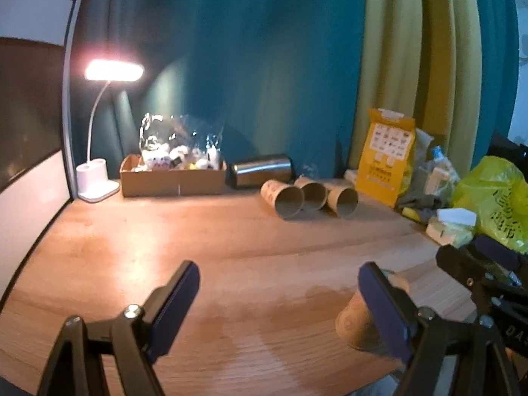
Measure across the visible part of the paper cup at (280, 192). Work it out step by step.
True size ≈ 9.5 cm
Endpoints: (269, 180), (297, 211)
Size in the image = sqrt((297 - 269)^2 + (211 - 180)^2) = 42 px
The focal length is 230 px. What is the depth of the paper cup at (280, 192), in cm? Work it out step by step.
Distance = focal length * true size / size in the image = 230 * 9.5 / 42 = 52.0 cm
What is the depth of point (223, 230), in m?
0.426
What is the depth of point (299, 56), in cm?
55.7
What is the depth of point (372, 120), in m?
0.618
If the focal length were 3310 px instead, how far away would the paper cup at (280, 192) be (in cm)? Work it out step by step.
Distance = focal length * true size / size in the image = 3310 * 9.5 / 42 = 748.7 cm
